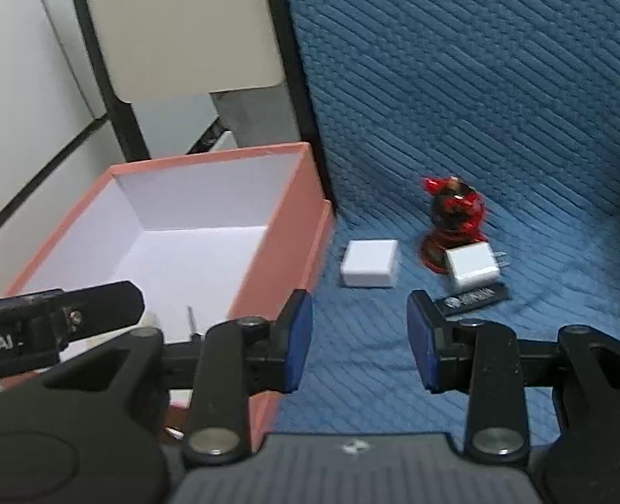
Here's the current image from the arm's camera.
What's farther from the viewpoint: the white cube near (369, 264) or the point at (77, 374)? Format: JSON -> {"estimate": "white cube near (369, 264)"}
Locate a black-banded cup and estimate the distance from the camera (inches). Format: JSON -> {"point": null, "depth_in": null}
